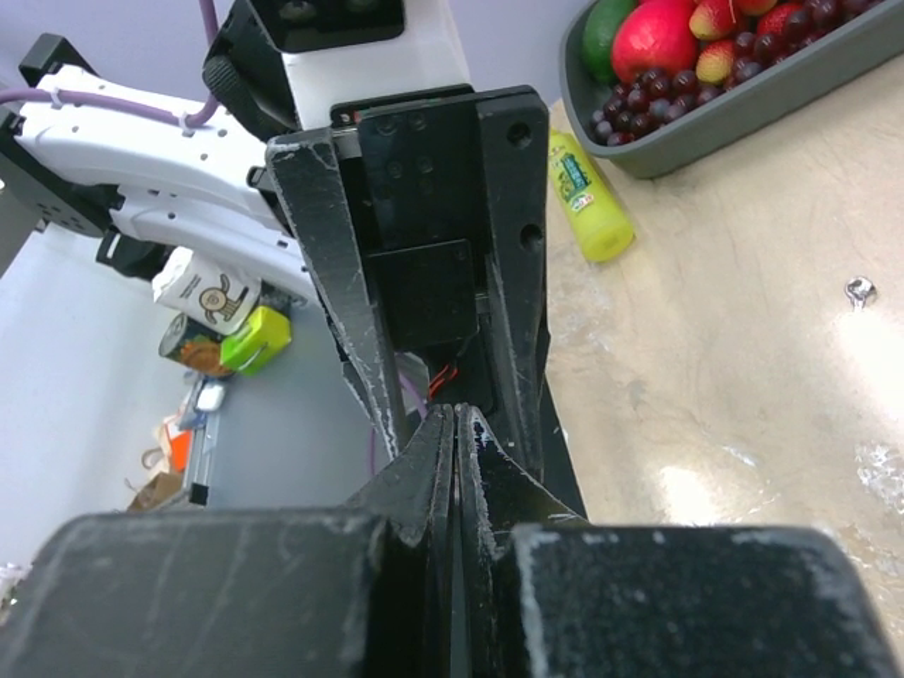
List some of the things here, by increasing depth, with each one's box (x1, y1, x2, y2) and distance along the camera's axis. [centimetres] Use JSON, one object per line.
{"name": "small metal object", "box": [845, 277, 877, 311], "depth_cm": 36.1}
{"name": "gray bowl", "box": [559, 0, 904, 178], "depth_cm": 39.3}
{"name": "dark red grape", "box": [783, 10, 814, 45], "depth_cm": 42.5}
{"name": "dark red grape", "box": [754, 34, 785, 66], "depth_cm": 44.5}
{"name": "dark red grape", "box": [696, 85, 722, 107], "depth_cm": 45.7}
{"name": "dark red grape", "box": [734, 31, 757, 56], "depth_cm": 46.1}
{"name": "dark red grape", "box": [672, 71, 699, 95], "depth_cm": 46.8}
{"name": "dark red grape", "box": [648, 99, 671, 124], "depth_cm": 47.4}
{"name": "dark red grape", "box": [631, 113, 655, 138], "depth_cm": 48.0}
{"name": "strawberry", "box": [696, 40, 734, 85], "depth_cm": 48.0}
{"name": "dark red grape", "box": [647, 76, 671, 99], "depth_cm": 48.0}
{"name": "yellow bottle", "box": [548, 130, 634, 261], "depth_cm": 48.6}
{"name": "dark red grape", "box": [627, 90, 650, 113], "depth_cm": 48.9}
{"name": "dark red grape", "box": [613, 110, 633, 133], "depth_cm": 50.0}
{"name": "dark red grape", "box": [602, 96, 626, 121], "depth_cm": 51.3}
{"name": "green avocado", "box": [582, 0, 637, 85], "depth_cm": 56.7}

